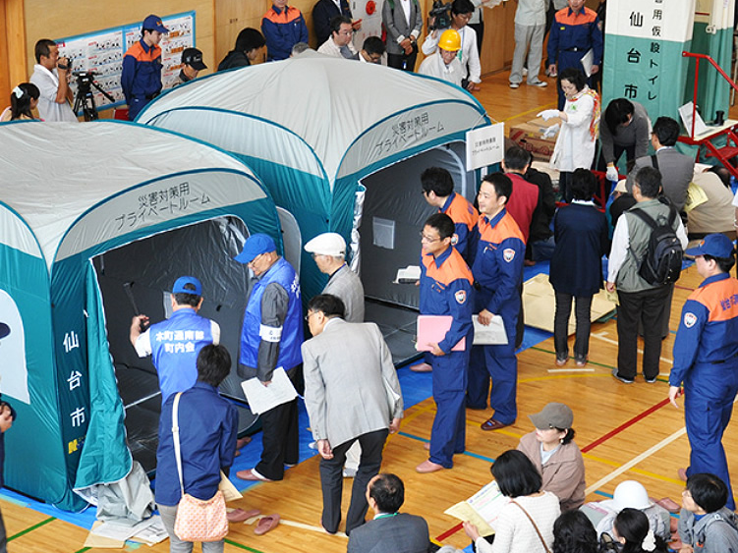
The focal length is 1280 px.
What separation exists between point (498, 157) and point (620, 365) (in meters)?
2.08

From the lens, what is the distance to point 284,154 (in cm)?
989

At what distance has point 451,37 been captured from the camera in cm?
1424

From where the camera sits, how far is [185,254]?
32.8ft

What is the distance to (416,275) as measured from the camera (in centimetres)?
975

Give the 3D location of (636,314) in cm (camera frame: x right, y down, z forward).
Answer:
(212, 30, 1010)

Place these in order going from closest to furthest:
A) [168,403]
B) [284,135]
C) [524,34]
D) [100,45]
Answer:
[168,403] < [284,135] < [100,45] < [524,34]

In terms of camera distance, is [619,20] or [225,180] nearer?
[225,180]

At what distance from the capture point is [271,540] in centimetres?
818

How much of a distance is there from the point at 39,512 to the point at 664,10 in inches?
358

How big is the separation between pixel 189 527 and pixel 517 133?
9.23 m

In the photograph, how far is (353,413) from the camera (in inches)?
301

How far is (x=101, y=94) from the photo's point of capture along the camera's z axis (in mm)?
13827

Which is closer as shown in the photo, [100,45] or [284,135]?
[284,135]

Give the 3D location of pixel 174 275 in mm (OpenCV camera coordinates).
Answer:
(-1524, -8, 10023)

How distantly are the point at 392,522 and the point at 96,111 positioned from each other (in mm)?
8327

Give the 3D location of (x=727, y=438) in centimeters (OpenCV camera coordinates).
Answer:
(269, 122, 956)

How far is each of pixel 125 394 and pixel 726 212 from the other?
6064 millimetres

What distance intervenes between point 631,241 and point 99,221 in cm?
404

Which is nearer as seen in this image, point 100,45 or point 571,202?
point 571,202

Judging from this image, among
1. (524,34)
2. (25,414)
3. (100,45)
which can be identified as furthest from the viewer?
(524,34)

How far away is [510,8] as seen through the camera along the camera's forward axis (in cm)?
2022

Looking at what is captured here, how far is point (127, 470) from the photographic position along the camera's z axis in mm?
8259
